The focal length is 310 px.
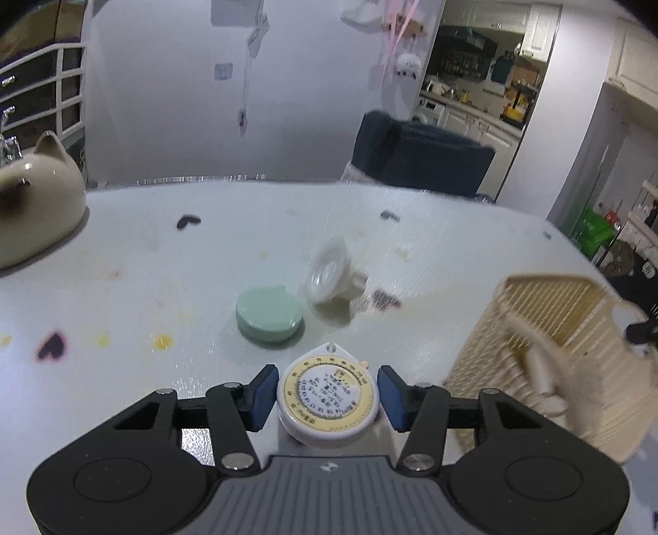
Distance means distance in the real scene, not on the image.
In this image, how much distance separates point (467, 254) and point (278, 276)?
257 millimetres

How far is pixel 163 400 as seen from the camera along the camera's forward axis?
0.083m

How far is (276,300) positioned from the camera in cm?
23.2

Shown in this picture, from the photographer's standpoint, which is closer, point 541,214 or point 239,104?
point 239,104

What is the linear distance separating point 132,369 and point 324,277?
0.546ft

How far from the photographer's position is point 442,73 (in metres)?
2.506

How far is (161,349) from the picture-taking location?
194 mm

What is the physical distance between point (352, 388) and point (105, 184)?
1.111 metres

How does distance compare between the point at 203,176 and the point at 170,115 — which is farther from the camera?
the point at 203,176

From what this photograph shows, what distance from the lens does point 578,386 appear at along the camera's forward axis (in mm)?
190

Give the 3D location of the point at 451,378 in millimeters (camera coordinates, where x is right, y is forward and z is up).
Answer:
(87, 199, -55)

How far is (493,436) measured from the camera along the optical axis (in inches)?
2.55

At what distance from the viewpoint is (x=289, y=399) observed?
0.128 m

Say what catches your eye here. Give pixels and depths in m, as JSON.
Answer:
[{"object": "suction cup", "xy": [332, 276], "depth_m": 0.239}, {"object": "green disc", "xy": [269, 313], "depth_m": 0.221}, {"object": "dial tape", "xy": [328, 401], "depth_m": 0.129}, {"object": "table", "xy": [164, 255], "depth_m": 0.263}]

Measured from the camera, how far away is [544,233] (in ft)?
1.779

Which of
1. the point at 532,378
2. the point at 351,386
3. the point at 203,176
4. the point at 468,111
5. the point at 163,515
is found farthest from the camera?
the point at 468,111

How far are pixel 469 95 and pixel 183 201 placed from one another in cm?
311.6

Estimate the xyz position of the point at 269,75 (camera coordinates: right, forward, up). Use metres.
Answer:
(-0.179, 0.750, 0.695)
